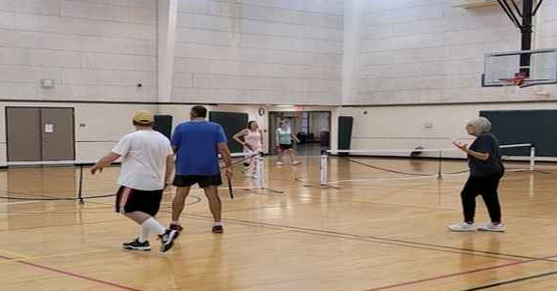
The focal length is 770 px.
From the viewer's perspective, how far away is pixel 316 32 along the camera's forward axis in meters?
32.7

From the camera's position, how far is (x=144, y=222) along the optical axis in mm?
8296

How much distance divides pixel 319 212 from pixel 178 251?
4390 millimetres

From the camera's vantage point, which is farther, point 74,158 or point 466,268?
point 74,158

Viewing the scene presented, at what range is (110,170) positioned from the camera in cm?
2500

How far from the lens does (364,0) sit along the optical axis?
33259 mm

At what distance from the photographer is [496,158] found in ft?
32.3

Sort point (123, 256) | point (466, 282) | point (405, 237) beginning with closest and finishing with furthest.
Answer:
point (466, 282)
point (123, 256)
point (405, 237)

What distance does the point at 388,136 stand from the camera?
108 feet

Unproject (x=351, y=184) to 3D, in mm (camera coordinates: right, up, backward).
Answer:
(1739, -940, -18663)

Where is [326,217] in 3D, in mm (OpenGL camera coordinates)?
(727, -1107, -11887)

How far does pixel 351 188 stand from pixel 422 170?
7966 millimetres

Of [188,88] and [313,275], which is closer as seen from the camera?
[313,275]

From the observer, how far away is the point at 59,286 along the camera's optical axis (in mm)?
6572

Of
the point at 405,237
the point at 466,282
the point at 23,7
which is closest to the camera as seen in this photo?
the point at 466,282

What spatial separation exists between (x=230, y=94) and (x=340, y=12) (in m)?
6.93

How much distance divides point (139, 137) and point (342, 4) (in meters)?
26.5

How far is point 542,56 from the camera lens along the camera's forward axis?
2471cm

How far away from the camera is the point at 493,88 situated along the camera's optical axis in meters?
29.7

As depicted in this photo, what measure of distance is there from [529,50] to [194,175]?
17141 mm

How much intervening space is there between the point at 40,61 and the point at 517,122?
57.1 ft

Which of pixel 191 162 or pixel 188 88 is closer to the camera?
pixel 191 162

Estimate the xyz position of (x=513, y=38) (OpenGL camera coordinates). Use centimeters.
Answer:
(853, 390, -2908)
